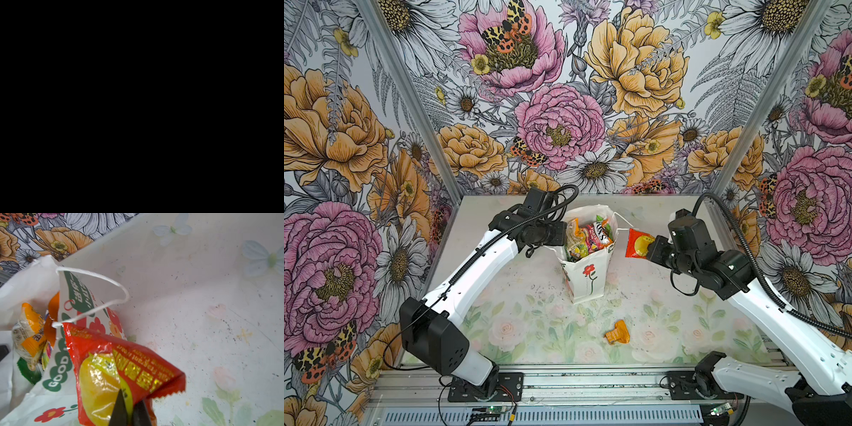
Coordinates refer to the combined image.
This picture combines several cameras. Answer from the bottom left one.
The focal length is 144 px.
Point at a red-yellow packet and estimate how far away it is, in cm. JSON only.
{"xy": [116, 379], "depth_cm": 8.3}
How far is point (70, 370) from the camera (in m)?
0.170
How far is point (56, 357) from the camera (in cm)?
15.2
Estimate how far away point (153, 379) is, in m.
0.077
